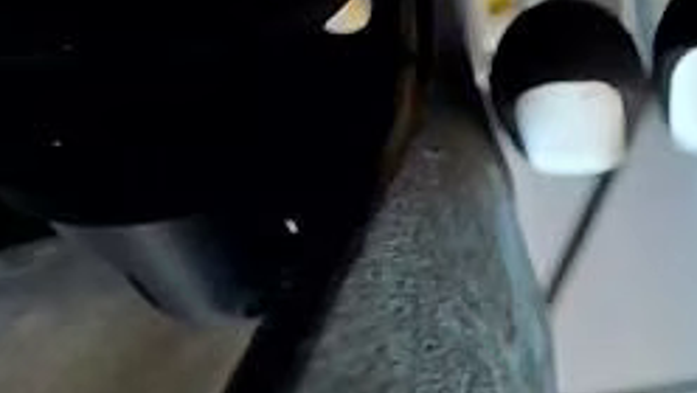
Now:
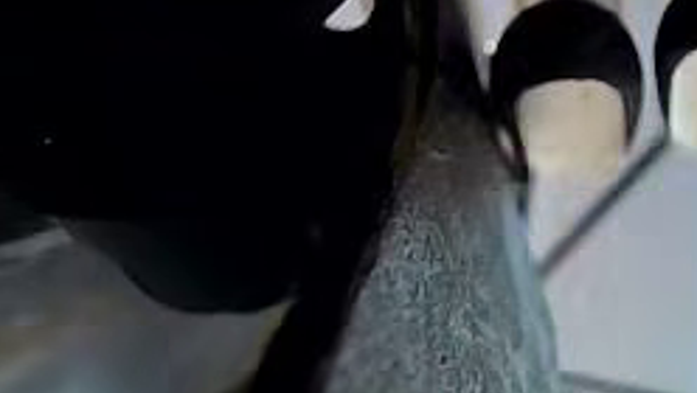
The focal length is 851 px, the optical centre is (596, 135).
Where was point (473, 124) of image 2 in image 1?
on the gripper
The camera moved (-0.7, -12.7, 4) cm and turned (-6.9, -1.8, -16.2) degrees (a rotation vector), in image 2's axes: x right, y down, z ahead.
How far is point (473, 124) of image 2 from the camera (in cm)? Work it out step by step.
Same point in image 1: it moves with the camera, so can't triangulate
Estimated depth ≈ 10.7 cm
